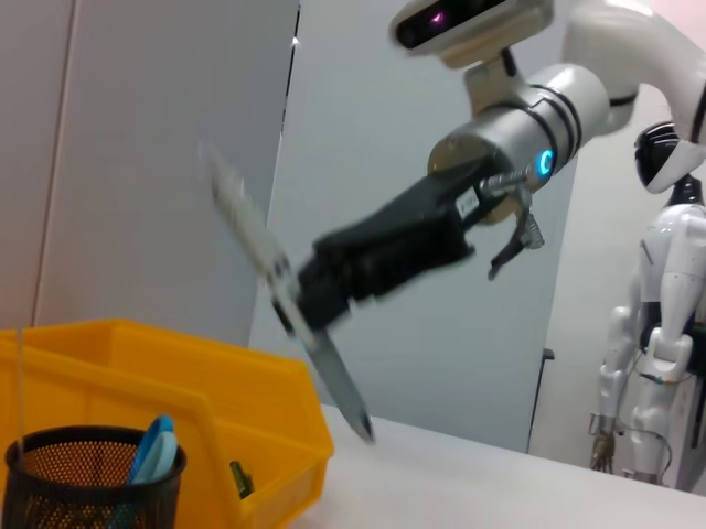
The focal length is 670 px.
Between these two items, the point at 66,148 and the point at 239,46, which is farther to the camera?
the point at 239,46

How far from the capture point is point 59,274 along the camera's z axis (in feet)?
1.797

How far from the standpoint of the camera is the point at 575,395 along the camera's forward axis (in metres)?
2.588

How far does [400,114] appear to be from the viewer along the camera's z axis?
887mm

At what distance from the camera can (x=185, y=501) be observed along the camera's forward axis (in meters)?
0.401

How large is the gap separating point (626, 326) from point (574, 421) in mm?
558

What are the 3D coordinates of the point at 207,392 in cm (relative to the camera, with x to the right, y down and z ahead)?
(-11.1, 10.1, 54.0)

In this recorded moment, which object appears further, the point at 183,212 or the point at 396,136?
the point at 396,136

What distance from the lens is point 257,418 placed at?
1.724ft

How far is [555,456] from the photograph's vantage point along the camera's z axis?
261.5 centimetres

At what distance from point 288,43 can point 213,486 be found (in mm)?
642

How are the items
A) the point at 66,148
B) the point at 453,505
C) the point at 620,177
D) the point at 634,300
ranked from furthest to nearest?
the point at 620,177, the point at 634,300, the point at 453,505, the point at 66,148

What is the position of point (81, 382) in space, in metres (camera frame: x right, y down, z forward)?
(-0.168, 0.074, 0.429)

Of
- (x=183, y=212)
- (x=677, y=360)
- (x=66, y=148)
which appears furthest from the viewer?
(x=677, y=360)

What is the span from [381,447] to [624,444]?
6.227 ft

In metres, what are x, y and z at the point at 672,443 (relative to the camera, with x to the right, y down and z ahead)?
(0.912, 0.495, 1.897)

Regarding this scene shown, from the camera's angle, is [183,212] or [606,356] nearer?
[183,212]

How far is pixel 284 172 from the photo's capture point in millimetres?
907

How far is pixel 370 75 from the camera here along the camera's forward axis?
887 millimetres

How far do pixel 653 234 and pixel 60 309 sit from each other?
1777 millimetres

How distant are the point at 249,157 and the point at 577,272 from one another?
2036 millimetres

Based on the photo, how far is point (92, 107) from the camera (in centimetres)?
54.9

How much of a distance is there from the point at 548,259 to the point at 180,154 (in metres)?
0.503
